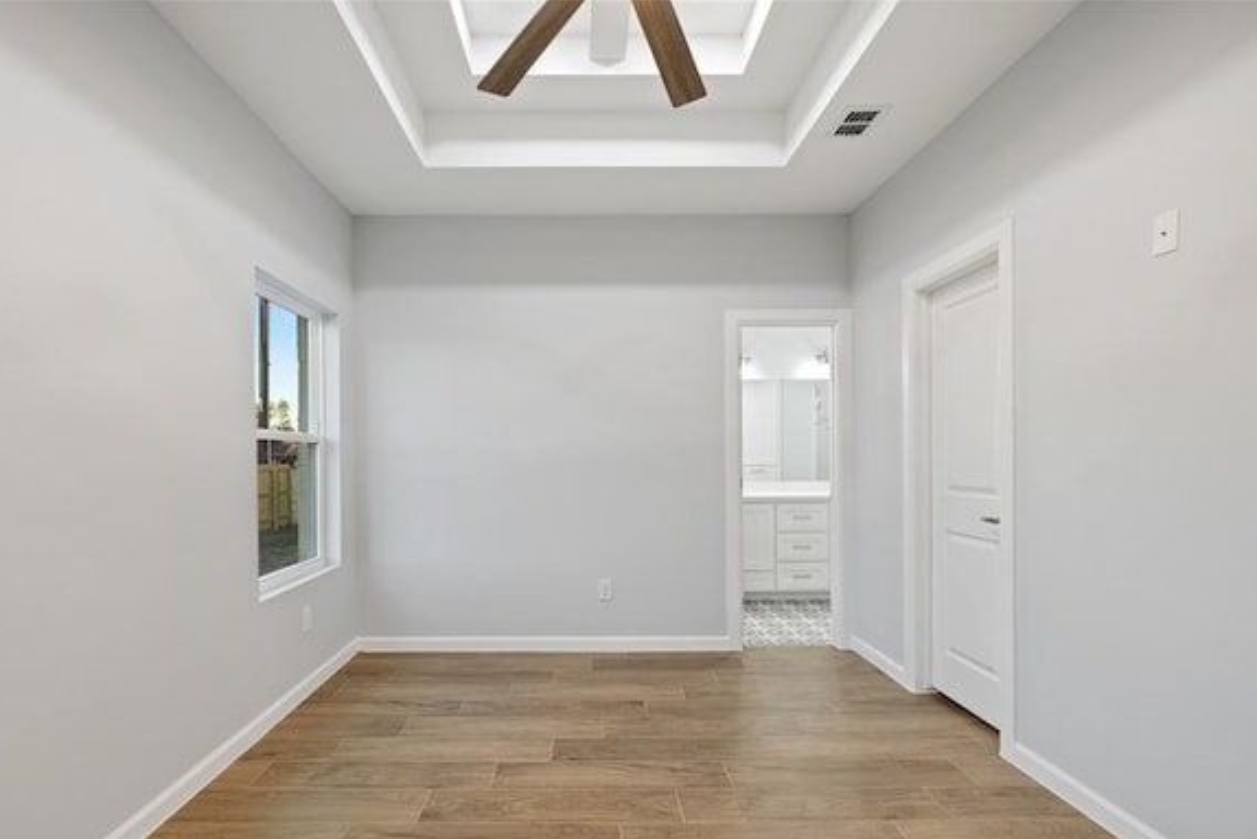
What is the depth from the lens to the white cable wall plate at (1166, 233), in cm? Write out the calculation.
Edge pixels: (1166, 210), (1165, 255)
True size parallel to the image plane ≈ 12.1 cm
Size in pixels = √((1166 - 1165)² + (255 - 210)²) = 45 px
Focal length ≈ 660 px
Distance from the camera = focal length · true size / size in pixels = 660 · 12.1 / 45 = 177.5 cm
